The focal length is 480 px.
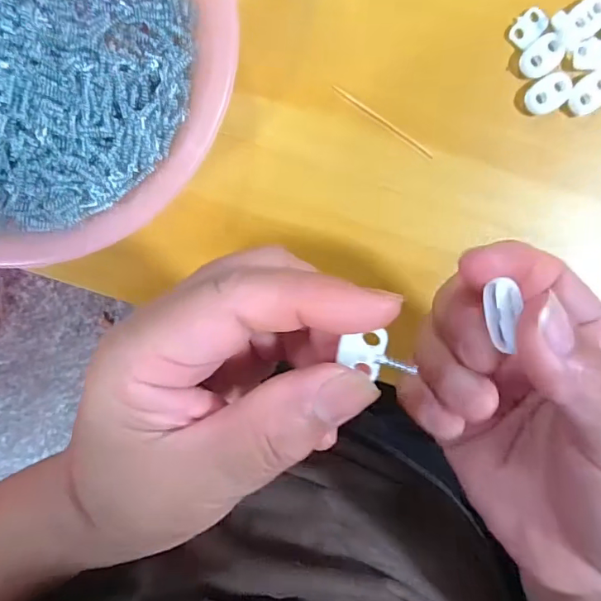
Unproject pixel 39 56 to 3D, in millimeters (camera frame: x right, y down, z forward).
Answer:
(-115, -108, 212)

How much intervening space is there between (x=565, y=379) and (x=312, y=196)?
145 millimetres

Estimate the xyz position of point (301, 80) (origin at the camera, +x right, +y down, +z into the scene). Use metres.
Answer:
(0.001, -0.106, 0.229)

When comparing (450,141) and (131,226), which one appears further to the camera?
(450,141)

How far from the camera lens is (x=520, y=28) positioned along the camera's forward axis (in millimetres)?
221

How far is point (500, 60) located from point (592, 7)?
4.6 cm

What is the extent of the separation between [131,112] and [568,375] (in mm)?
202

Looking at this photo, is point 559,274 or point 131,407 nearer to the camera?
point 131,407

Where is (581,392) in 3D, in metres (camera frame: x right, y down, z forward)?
(0.077, 0.025, 0.129)

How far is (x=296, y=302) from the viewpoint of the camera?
0.389ft

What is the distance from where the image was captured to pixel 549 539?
16.0 cm

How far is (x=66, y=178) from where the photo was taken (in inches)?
8.48

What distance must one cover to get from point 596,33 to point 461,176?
0.091m

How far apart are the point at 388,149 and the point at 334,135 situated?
0.090ft

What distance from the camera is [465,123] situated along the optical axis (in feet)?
0.746

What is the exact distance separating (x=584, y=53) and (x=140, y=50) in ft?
0.677

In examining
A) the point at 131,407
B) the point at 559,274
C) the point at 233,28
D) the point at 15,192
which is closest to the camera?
the point at 131,407

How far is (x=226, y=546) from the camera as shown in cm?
23.2

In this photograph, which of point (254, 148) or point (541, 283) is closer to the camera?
point (541, 283)

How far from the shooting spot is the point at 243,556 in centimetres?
23.1

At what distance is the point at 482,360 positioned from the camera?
0.471 feet

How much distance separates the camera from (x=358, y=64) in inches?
8.98

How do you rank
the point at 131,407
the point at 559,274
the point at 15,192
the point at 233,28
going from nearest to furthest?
the point at 131,407
the point at 559,274
the point at 233,28
the point at 15,192
